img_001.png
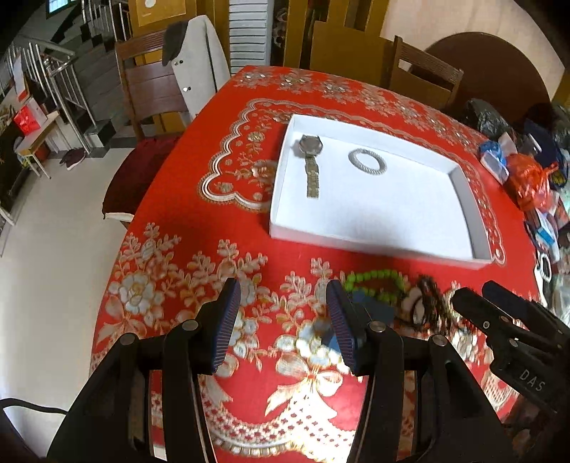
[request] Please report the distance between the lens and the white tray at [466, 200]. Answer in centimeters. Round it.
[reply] 29 centimetres
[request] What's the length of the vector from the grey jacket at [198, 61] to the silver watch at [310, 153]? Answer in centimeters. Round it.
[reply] 69 centimetres
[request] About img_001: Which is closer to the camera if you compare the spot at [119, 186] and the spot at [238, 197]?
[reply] the spot at [238, 197]
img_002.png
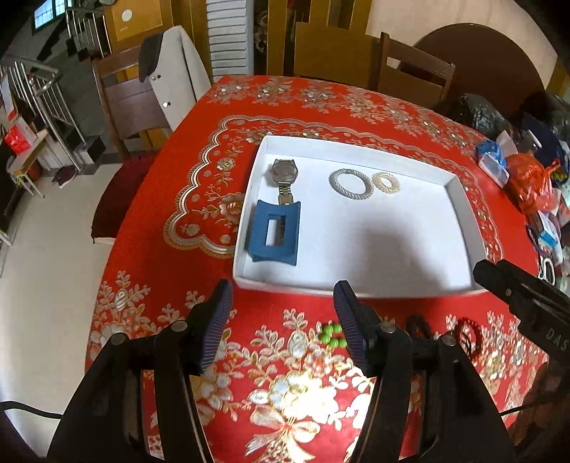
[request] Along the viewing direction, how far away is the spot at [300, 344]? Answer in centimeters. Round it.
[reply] 19 centimetres
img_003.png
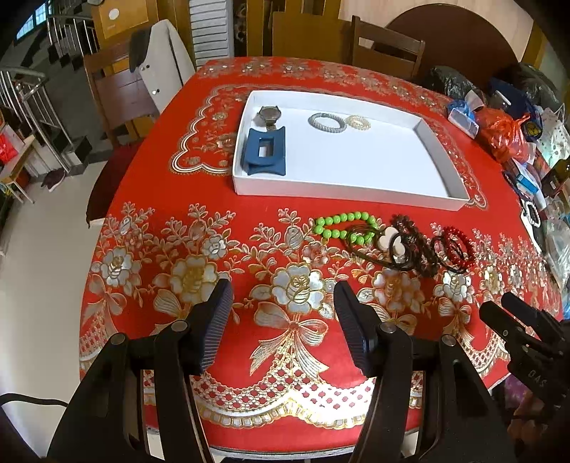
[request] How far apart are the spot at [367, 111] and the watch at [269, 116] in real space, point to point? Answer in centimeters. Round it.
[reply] 19 centimetres
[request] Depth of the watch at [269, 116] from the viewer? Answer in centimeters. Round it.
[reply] 30 centimetres
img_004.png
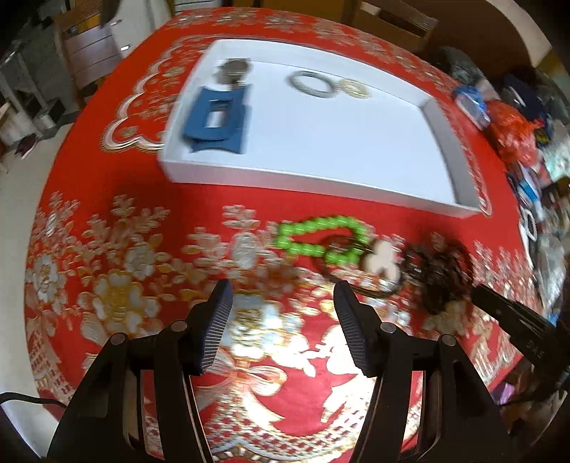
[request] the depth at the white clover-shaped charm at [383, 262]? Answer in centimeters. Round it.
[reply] 17 centimetres
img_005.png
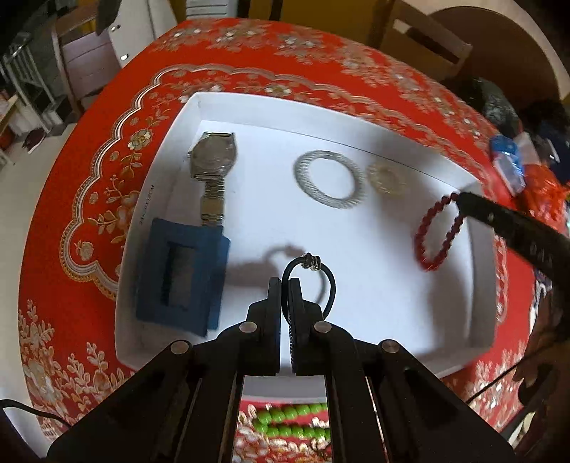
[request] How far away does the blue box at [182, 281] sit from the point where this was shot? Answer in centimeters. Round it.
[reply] 12 centimetres
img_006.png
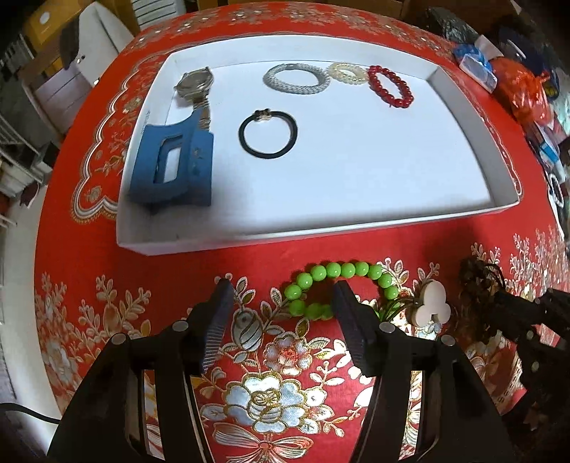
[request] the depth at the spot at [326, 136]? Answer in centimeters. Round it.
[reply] 16 centimetres
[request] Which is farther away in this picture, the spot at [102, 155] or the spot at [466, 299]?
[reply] the spot at [102, 155]
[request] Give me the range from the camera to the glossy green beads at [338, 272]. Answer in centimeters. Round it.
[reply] 13 centimetres
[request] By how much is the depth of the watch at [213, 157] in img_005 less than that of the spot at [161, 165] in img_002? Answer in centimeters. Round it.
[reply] 16 centimetres
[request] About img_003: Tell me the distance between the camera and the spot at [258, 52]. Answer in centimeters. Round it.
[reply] 82 centimetres
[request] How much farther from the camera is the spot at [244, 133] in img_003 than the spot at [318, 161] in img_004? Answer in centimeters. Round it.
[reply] 9 centimetres
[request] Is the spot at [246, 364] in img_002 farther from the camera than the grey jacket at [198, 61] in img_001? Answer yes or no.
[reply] no
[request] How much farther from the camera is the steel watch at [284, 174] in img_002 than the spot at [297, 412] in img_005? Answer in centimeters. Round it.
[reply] 15 centimetres
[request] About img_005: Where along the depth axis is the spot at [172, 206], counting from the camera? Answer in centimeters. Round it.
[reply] 15 centimetres
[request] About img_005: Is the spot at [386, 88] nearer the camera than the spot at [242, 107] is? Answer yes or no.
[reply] no
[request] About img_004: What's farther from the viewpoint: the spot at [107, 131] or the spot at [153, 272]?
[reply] the spot at [107, 131]
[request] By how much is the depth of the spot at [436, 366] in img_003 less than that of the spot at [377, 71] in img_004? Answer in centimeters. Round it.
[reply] 18 centimetres
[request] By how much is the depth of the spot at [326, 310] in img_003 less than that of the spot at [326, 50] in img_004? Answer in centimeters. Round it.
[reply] 8 centimetres
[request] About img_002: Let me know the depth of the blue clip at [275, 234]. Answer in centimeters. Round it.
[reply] 25 centimetres
